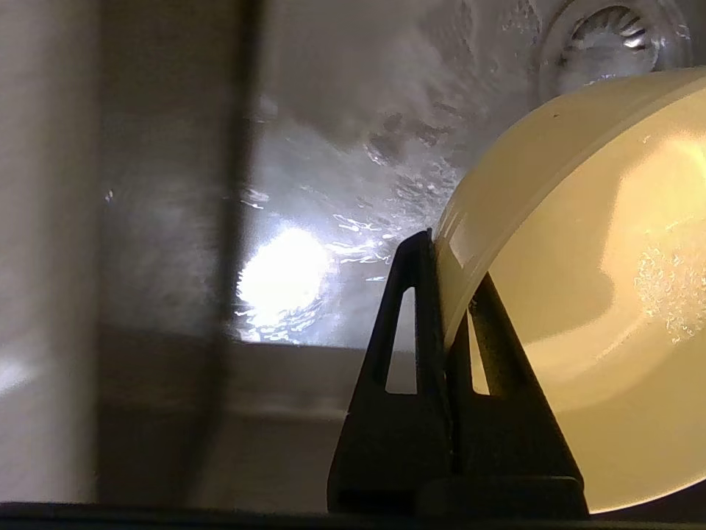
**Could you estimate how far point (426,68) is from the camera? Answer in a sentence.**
It's 31.2 cm away.

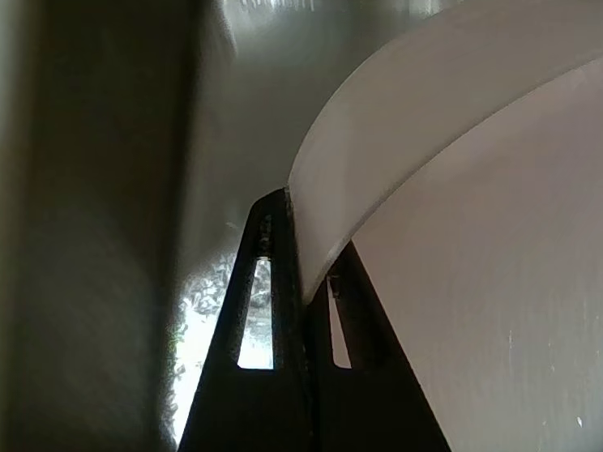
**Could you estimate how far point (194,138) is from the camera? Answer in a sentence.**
It's 34.1 cm away.

